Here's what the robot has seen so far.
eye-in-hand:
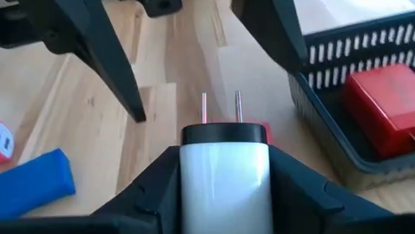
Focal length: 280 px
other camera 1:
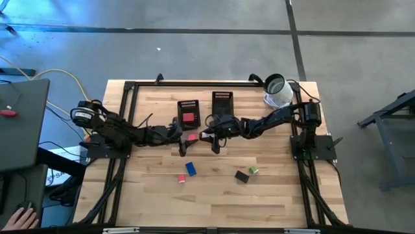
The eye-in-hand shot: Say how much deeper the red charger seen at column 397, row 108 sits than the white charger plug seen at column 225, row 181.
101 mm.
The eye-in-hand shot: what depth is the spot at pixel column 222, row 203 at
79 mm.
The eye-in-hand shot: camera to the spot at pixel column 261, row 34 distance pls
130 mm.
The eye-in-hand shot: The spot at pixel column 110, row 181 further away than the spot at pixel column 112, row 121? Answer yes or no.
No.
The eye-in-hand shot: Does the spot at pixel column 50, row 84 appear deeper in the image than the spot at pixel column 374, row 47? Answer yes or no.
Yes.
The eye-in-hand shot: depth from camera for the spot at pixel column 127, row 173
208 mm.
